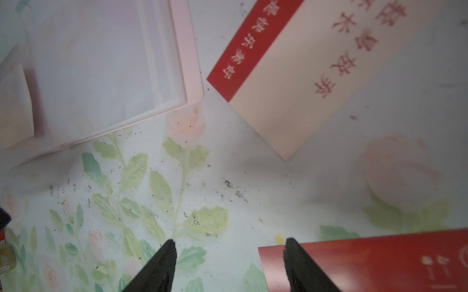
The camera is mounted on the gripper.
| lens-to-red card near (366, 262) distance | 11.1cm |
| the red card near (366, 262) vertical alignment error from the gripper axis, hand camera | down: 2.4cm |
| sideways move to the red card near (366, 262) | right: 9.3cm |
